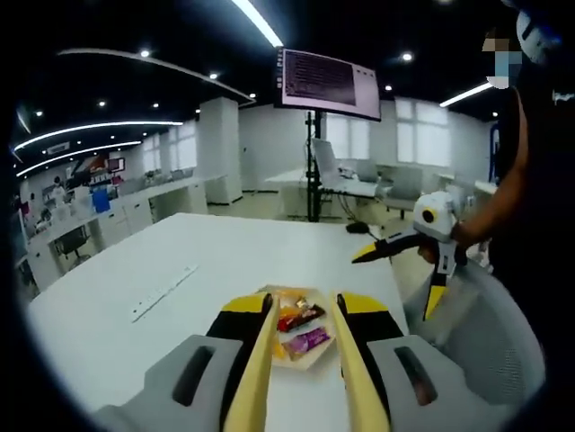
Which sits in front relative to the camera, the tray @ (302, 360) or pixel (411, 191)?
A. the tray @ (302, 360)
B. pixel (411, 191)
A.
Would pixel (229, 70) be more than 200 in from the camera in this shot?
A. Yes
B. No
B.
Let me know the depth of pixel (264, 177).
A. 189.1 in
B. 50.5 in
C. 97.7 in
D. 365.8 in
A.
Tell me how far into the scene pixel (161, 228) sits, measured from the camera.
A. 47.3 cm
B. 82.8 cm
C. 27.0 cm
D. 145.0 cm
B.
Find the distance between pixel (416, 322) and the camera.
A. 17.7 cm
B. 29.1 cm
B.
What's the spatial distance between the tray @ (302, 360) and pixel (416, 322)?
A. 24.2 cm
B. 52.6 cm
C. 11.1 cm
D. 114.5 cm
A.
